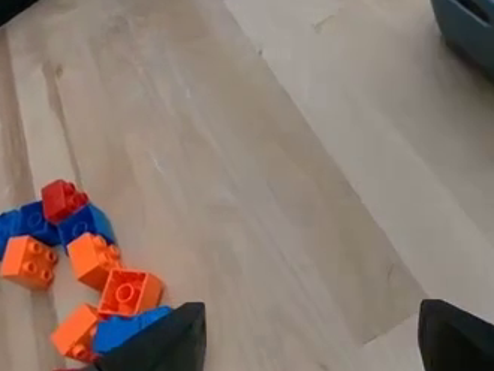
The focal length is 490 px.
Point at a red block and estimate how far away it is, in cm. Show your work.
Pixel: (62, 198)
Endpoints: (44, 210), (75, 187)
Span in pixels = sqrt((75 - 44)^2 + (210 - 187)^2) = 39 px
Physical span ≈ 2.9 cm
Distance = focal length * physical span / span in pixels = 490 * 2.9 / 39 = 36.4 cm
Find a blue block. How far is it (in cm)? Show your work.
Pixel: (89, 220)
Endpoints: (58, 224), (109, 223)
Span in pixels = sqrt((109 - 58)^2 + (224 - 223)^2) = 51 px
Physical span ≈ 3.9 cm
Distance = focal length * physical span / span in pixels = 490 * 3.9 / 51 = 37.5 cm
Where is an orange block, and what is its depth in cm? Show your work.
Pixel: (29, 261)
Endpoints: (22, 285), (36, 241)
Span in pixels = sqrt((36 - 22)^2 + (285 - 241)^2) = 46 px
Physical span ≈ 3.5 cm
Distance = focal length * physical span / span in pixels = 490 * 3.5 / 46 = 37.3 cm
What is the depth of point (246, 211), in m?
0.34
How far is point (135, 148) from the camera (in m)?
0.41
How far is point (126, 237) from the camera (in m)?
0.37
